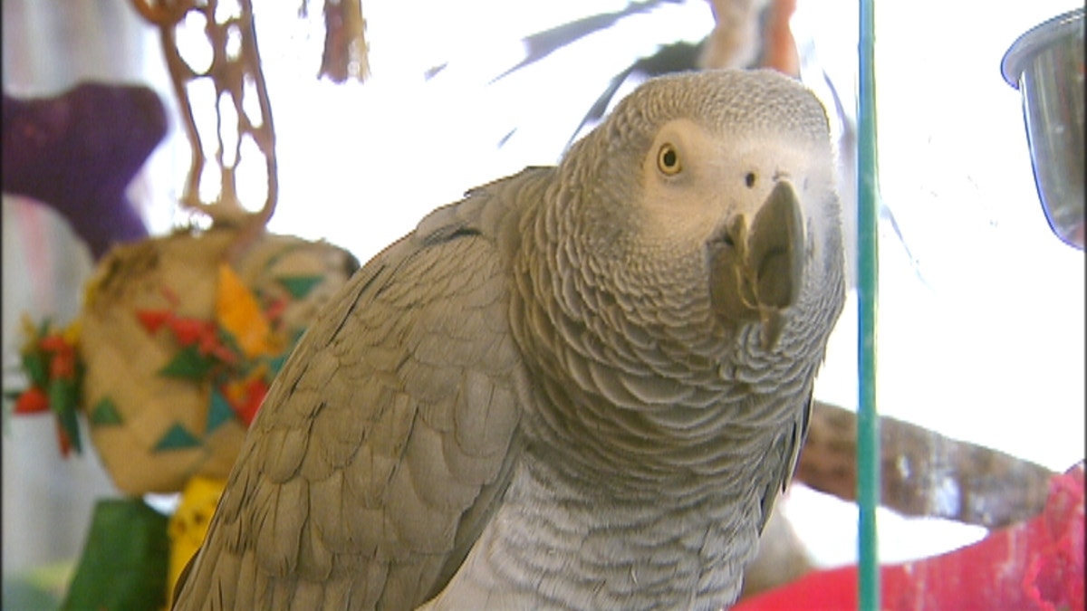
Give me the width of the green plastic object @ (121, 558), please.
4.2 centimetres
What's the depth of the green plastic object @ (121, 558) in this frame?
48.4 centimetres
Compute the depth of the yellow toy piece in camera coordinates.
45.1 centimetres
